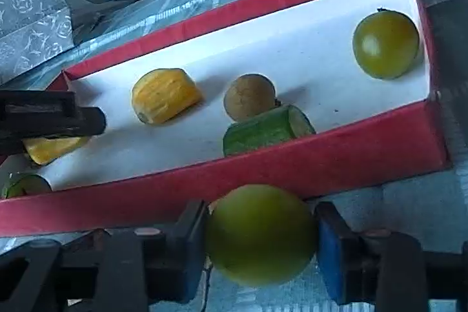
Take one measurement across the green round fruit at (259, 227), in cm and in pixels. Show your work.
Actual size ≈ 2.8 cm
Edges: (252, 184), (269, 284)
Apparent size = sqrt((269 - 252)^2 + (284 - 184)^2) = 101 px
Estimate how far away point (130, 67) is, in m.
0.409
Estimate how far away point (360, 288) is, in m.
0.092
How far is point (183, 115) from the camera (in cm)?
31.5
